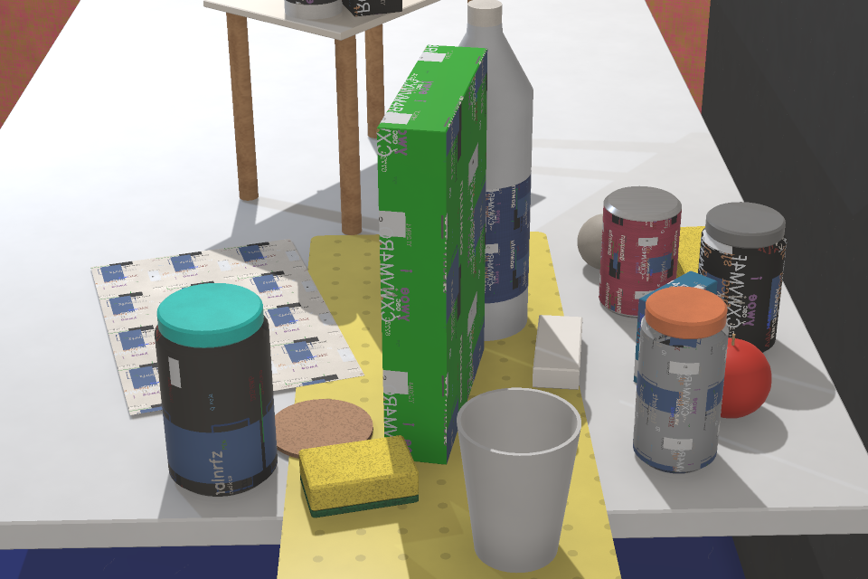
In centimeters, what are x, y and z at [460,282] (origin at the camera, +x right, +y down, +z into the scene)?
(2.2, -0.5, 122.2)

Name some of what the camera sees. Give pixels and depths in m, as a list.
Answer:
- coaster (320, 425): 1.277 m
- can (637, 246): 1.414 m

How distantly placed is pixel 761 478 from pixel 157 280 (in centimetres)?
64.4

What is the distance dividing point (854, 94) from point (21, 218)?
102.6 cm

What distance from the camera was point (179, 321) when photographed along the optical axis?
1141 mm

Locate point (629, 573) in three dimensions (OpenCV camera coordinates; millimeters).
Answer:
(335, 485, 2575)

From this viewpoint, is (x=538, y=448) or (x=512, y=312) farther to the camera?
(x=512, y=312)

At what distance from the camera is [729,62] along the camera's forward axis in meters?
2.626

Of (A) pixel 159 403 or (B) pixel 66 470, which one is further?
(A) pixel 159 403

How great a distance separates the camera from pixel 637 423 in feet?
4.016

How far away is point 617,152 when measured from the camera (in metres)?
1.820

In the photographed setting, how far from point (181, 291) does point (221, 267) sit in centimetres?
36.6

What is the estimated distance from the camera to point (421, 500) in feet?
3.897

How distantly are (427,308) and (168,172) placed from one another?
2.291 ft

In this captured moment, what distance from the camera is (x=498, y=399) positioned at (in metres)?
1.120

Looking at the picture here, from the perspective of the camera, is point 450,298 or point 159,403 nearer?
point 450,298

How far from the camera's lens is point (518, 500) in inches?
42.01

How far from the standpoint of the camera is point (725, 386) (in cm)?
125.9
